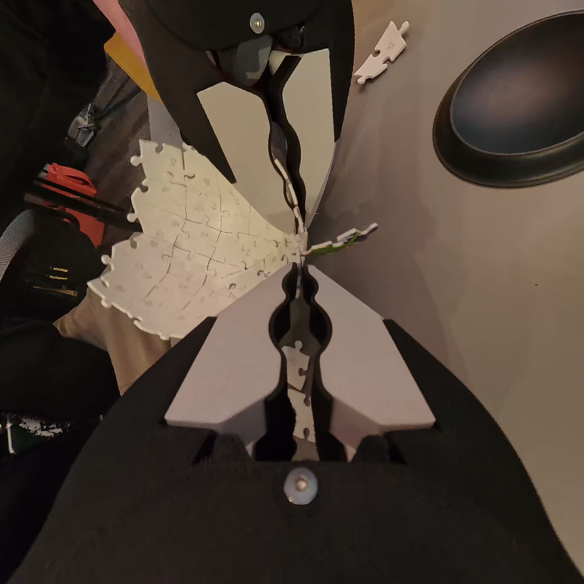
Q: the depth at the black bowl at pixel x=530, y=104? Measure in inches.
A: 5.2 in.
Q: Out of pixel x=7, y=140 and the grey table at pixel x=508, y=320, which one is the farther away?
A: Pixel x=7, y=140.
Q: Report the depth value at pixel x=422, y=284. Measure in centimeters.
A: 15.8 cm.
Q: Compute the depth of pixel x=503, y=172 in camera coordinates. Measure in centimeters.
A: 13.9 cm.
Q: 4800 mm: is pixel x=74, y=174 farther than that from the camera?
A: No.
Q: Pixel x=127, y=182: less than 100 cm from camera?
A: No.
